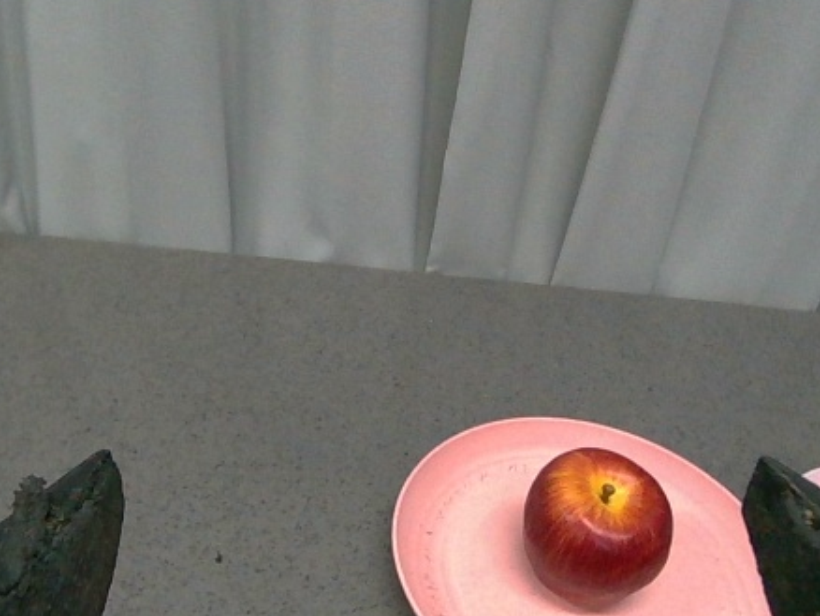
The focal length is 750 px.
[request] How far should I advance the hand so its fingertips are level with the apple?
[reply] Approximately 213 millimeters
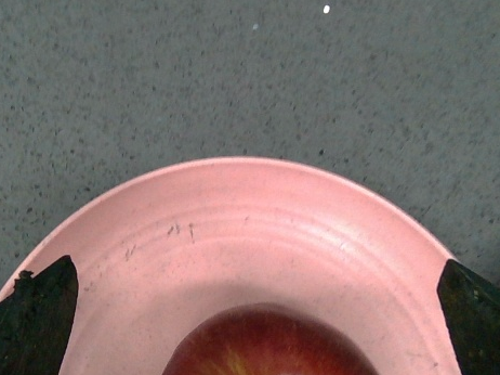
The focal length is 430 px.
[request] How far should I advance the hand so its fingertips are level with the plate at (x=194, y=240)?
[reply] Approximately 85 millimeters
